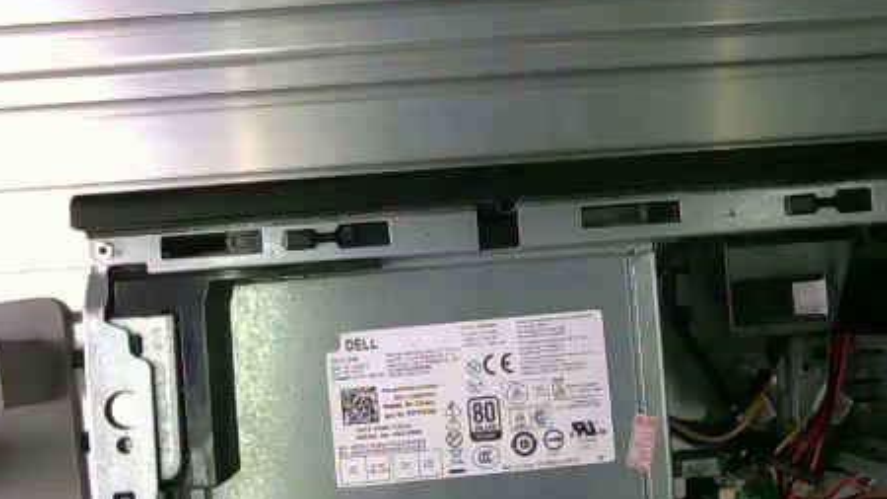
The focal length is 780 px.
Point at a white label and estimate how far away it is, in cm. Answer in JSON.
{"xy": [485, 397], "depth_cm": 21.5}
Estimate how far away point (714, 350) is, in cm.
36.8
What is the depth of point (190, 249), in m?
0.206
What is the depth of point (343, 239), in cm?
20.6
